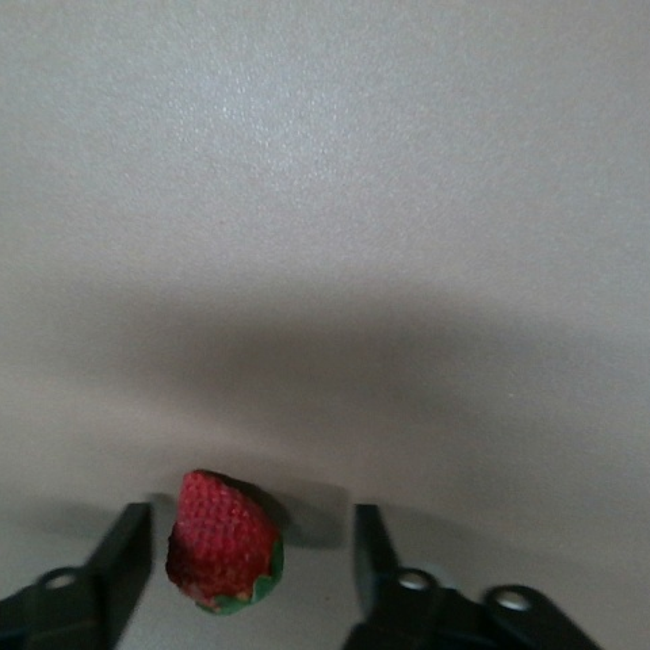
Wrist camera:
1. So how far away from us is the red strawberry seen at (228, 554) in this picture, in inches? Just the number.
5.4
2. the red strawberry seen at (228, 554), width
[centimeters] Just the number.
3.2
